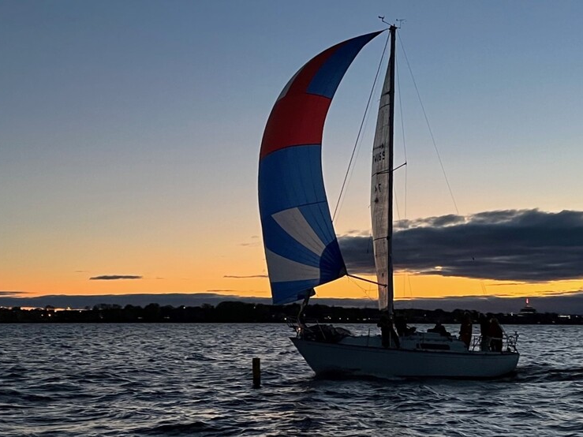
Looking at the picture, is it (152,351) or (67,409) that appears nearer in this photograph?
(67,409)

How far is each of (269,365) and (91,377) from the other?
32.0ft

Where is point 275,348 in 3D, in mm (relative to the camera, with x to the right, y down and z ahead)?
(-1281, 10546, 57379)

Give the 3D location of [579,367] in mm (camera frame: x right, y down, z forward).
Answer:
(14571, 7523, 35678)

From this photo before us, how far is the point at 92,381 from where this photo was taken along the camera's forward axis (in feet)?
93.2

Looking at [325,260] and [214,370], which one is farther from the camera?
[214,370]

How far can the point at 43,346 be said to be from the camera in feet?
192

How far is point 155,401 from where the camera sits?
22.3 m

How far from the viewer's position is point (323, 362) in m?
24.6

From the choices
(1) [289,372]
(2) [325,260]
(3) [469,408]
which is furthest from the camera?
(1) [289,372]

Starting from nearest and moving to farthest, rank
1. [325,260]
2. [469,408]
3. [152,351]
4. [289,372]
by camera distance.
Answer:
1. [469,408]
2. [325,260]
3. [289,372]
4. [152,351]

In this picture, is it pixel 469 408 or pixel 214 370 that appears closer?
pixel 469 408

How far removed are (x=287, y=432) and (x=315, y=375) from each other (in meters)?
8.85

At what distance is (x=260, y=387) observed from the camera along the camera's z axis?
2585 cm

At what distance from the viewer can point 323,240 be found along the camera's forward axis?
2473 centimetres

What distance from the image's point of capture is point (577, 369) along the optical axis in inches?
1327

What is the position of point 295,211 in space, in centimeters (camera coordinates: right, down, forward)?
(14, -27, 2489)

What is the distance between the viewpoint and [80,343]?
65.2 m

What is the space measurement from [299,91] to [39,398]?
542 inches

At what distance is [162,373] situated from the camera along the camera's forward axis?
106ft

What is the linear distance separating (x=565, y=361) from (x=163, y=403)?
87.1ft

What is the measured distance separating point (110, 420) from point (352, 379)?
9.01 meters

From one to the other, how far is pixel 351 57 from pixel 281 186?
216 inches
